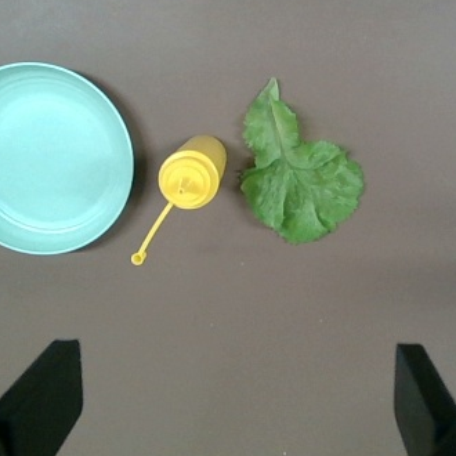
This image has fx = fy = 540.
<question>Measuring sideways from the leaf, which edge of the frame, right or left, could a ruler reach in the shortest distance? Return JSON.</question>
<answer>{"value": "right"}</answer>
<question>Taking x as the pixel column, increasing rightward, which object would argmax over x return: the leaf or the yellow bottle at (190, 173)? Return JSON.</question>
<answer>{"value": "the leaf"}</answer>
